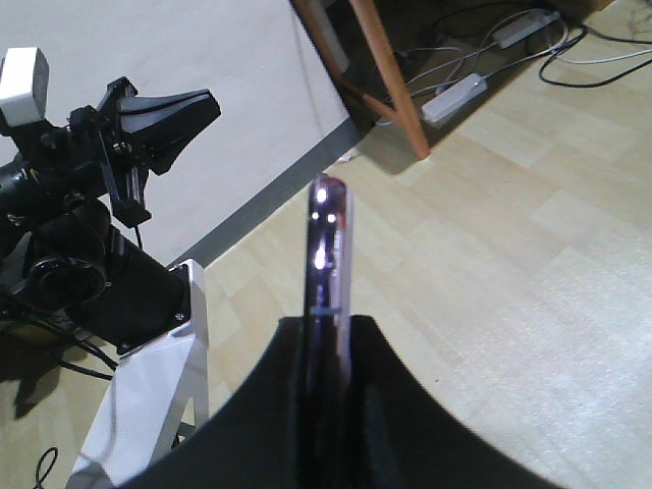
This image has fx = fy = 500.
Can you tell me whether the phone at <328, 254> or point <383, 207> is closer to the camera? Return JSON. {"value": "phone at <328, 254>"}
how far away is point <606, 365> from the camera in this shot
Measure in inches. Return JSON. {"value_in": 40.7}
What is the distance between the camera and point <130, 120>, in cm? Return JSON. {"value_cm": 38.6}
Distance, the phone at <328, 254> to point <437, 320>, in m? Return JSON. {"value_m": 1.191}
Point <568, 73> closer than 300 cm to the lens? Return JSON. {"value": true}
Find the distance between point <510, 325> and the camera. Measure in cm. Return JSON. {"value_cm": 116.2}
